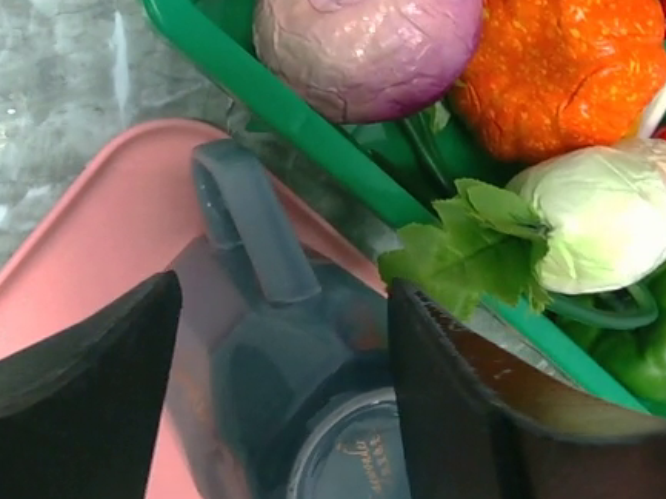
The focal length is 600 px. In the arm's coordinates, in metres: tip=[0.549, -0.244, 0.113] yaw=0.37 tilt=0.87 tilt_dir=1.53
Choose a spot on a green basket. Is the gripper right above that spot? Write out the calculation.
Green basket: at (279, 108)
Spot straight below the gripper: (263, 278)
Gap right in the image ≈ 0.010 m
Gap up in the image ≈ 0.045 m
Image right, in the arm's axes = (cos(yaw), sin(yaw)) = (cos(0.37), sin(0.37)) = (0.932, 0.362)
Image up, in the arm's axes = (-sin(yaw), cos(yaw)) = (-0.362, 0.932)
Move = gap right × image right + gap up × image up = 0.010 × (0.932, 0.362) + 0.045 × (-0.362, 0.932) = (-0.007, 0.046) m
New position = tip + move = (0.549, -0.244) + (-0.007, 0.046) = (0.542, -0.198) m
Length of the move = √((-0.007)² + 0.046²) = 0.047 m
Lined up (within 0.02 m)? 0.047 ≥ 0.02, so no
